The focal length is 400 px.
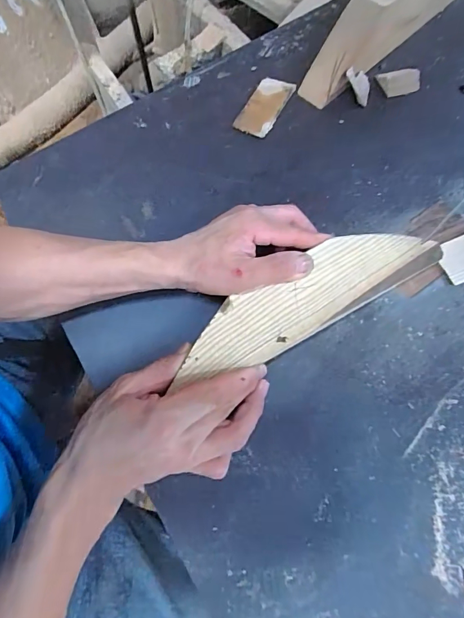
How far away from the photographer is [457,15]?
1.653 feet

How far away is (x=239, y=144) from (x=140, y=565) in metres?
0.464

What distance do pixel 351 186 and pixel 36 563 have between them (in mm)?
412

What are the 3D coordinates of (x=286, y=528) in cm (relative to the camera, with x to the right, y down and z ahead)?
(3.9, 15.8, 32.7)

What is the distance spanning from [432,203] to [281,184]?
0.515 ft

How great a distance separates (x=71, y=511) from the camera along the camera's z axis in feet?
0.934

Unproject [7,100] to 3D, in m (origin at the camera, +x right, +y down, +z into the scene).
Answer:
(-0.761, -0.705, 1.205)

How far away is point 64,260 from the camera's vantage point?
313 mm

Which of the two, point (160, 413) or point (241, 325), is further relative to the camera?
point (241, 325)

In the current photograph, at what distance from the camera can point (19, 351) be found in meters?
0.464

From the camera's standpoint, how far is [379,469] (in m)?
0.339

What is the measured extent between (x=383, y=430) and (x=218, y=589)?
169mm

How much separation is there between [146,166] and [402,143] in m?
0.293

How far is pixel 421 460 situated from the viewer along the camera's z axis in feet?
1.119

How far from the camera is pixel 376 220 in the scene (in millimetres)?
408

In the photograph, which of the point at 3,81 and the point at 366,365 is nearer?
the point at 366,365

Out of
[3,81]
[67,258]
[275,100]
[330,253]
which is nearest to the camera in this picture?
[67,258]

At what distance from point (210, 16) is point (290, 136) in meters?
0.378

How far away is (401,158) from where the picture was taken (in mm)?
426

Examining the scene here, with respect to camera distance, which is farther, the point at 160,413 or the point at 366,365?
the point at 366,365

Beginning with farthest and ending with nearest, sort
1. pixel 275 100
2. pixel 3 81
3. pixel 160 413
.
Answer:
1. pixel 3 81
2. pixel 275 100
3. pixel 160 413

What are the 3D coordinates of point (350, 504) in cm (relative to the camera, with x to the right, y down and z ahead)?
(8.9, 14.3, 33.2)

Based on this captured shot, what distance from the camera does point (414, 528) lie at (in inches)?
12.97
